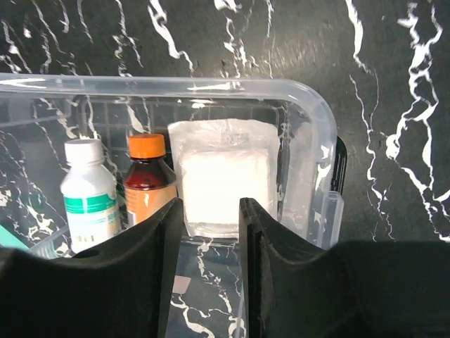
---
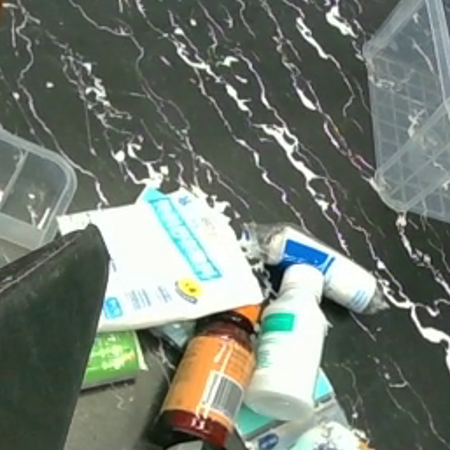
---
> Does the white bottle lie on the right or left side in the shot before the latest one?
left
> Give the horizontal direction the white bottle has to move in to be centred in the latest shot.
left
